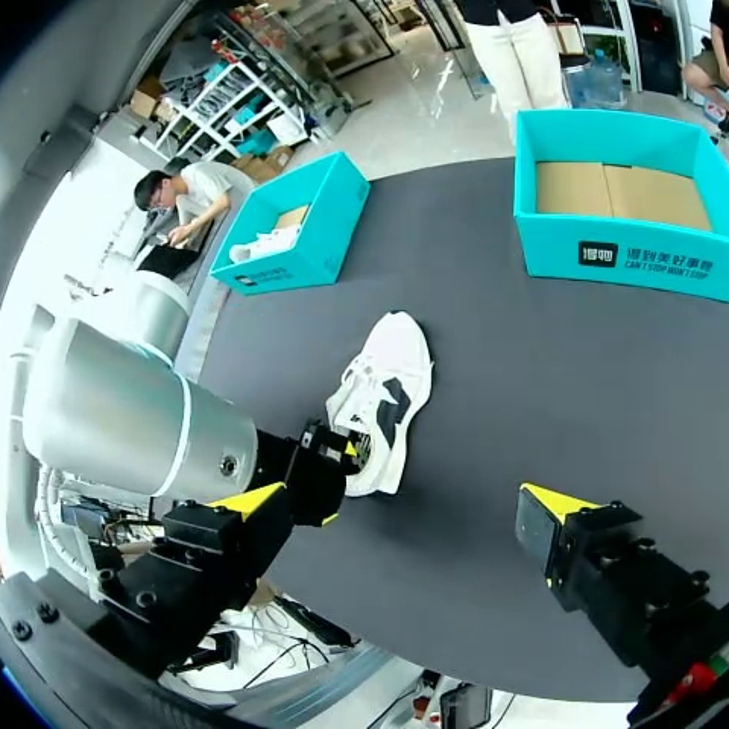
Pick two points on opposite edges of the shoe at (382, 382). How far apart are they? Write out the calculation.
Physical size ≈ 27.6 cm
Edges: (346, 490), (406, 315)
Apparent size = sqrt((406 - 346)^2 + (490 - 315)^2) = 185 px
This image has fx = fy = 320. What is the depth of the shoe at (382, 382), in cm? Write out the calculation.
Distance = focal length * physical size / apparent size = 320 * 27.6 / 185 = 47.7 cm
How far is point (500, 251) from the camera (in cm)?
50.2
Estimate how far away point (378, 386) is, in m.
0.436
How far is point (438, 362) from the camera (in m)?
0.497
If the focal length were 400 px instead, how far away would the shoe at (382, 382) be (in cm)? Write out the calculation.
Distance = focal length * physical size / apparent size = 400 * 27.6 / 185 = 59.7 cm
